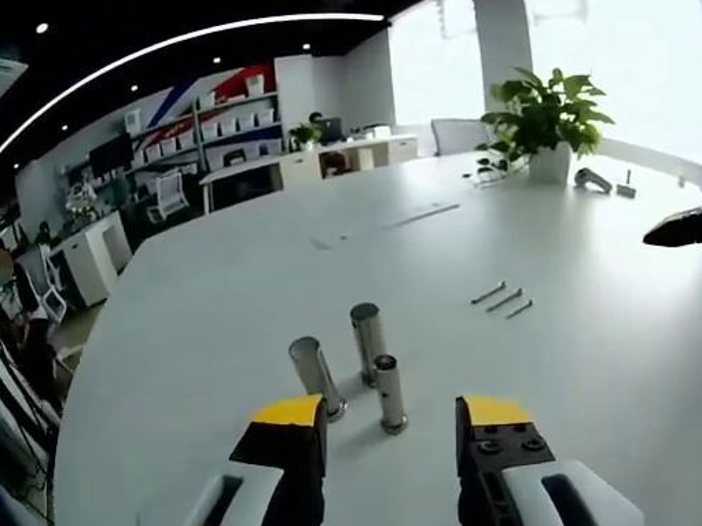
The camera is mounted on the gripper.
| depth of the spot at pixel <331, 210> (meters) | 0.64 |
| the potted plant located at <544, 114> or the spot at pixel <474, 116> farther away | spot at pixel <474, 116> |
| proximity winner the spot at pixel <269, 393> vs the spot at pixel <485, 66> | spot at pixel <269, 393> |
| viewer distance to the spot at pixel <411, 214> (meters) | 0.54 |
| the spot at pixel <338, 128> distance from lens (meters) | 3.56 |
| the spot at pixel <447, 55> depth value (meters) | 2.74 |
